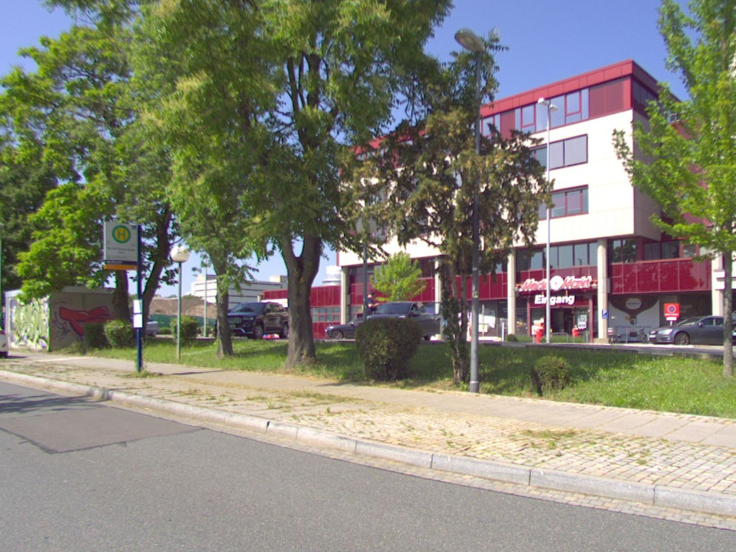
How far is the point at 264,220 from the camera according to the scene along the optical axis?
42.1ft

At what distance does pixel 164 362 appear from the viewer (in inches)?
754

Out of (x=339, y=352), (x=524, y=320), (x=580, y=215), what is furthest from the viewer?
(x=524, y=320)

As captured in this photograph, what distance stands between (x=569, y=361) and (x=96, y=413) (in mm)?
8639

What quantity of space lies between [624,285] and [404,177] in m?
32.8

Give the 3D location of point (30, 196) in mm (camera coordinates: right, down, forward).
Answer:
(-19050, -4347, 35969)

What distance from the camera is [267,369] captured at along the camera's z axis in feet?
49.6

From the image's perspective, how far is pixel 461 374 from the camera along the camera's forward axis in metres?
10.8

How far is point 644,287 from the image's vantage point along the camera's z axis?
38.4 metres

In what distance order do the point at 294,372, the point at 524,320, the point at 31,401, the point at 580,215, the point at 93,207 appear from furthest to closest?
the point at 524,320
the point at 580,215
the point at 93,207
the point at 294,372
the point at 31,401

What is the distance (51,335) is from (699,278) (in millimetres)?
35862

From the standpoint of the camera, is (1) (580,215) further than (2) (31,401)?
Yes

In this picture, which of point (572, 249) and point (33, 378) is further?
point (572, 249)

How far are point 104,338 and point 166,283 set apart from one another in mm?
3247

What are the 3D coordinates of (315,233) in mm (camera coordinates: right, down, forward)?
(-1031, -823, 12128)

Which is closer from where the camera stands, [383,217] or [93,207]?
[383,217]

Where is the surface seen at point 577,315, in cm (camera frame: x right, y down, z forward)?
(1532, 275, 4195)

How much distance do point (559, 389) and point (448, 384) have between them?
2.24m

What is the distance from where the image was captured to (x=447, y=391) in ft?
32.9

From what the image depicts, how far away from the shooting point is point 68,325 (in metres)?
27.5

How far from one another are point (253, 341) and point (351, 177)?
15.6m

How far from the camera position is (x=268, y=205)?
14512 millimetres

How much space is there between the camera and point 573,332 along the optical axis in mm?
41378
